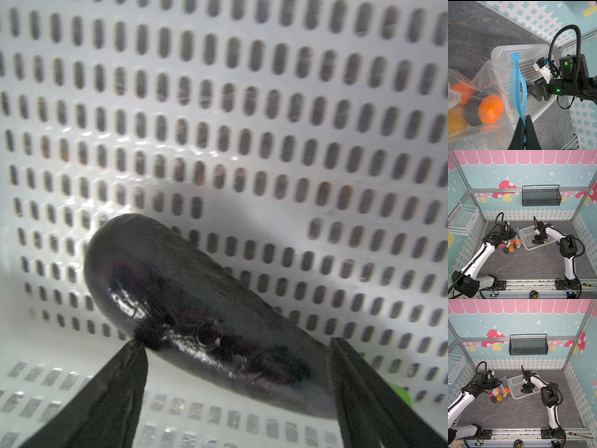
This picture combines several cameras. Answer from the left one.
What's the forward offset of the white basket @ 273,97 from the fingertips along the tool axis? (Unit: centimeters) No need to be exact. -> Approximately 6 cm.
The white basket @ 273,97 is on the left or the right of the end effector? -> It's right for the white basket @ 273,97.
